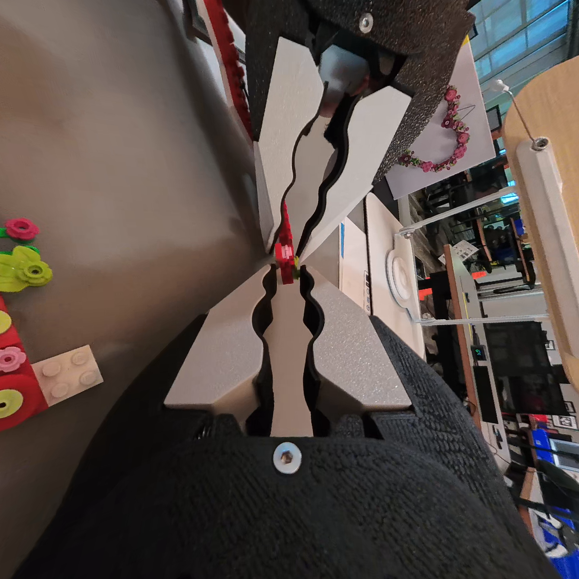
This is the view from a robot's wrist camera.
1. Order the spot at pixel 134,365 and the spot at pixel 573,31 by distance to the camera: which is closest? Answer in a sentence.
That's the spot at pixel 134,365.
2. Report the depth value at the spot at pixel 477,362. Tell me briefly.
Looks like 50.7 inches.
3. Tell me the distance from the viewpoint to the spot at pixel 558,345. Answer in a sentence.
It's 9.4 inches away.
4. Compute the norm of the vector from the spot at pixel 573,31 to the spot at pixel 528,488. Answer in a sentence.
My estimate is 321.8 inches.
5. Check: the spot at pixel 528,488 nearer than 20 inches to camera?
No
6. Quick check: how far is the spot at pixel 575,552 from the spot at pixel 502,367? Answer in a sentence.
It comes to 50.0 inches.
